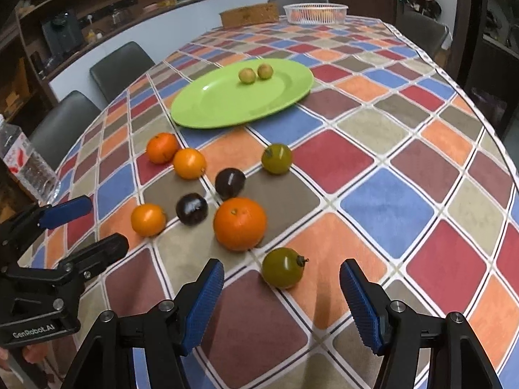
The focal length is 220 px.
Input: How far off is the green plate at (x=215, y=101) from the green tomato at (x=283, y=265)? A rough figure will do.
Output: The 3D distance between the green tomato at (x=283, y=265) and the green plate at (x=215, y=101) comes to 11 inches.
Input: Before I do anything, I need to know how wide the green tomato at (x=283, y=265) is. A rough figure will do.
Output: From the image, the width of the green tomato at (x=283, y=265) is estimated at 1 inch.
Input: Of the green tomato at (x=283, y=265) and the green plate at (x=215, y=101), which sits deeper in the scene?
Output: Checking the green tomato at (x=283, y=265) against the green plate at (x=215, y=101), the farther from the camera turns out to be the green plate.
